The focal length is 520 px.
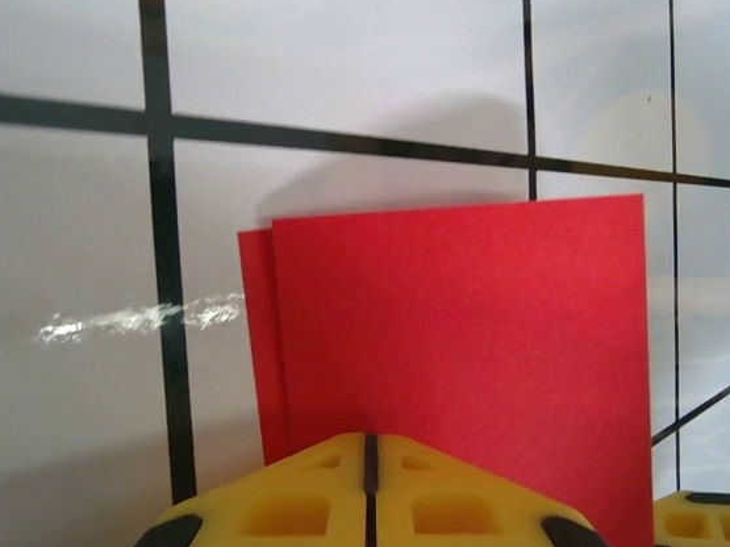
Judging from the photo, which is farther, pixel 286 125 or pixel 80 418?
pixel 286 125

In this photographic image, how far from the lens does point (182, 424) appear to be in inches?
3.24

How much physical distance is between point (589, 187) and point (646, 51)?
0.067 metres

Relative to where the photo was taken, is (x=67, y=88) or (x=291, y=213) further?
(x=291, y=213)

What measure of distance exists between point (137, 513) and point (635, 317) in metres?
0.101

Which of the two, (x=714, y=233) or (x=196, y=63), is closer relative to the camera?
(x=196, y=63)

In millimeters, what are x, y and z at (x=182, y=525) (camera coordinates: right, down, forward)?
(-22, 30, 62)

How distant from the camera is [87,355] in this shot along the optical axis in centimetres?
7.4

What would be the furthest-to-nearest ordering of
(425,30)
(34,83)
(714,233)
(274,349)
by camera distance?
(714,233) > (425,30) > (274,349) > (34,83)

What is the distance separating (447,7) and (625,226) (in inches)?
2.51

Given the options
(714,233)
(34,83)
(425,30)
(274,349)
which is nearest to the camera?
(34,83)

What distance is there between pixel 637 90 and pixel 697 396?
135 mm

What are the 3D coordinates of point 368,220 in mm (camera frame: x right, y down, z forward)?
(1, -10, 94)

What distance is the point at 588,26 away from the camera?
161 mm

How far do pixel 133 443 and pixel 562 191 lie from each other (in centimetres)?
12.9

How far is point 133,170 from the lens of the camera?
0.252 feet

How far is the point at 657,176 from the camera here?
195 mm

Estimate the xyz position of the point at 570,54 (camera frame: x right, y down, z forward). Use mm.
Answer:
(61, -65, 154)

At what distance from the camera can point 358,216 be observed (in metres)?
0.093

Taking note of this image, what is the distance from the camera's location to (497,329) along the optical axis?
0.102m

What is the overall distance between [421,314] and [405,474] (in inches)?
1.24

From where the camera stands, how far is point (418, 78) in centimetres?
11.4

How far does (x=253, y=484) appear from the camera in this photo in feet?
0.237
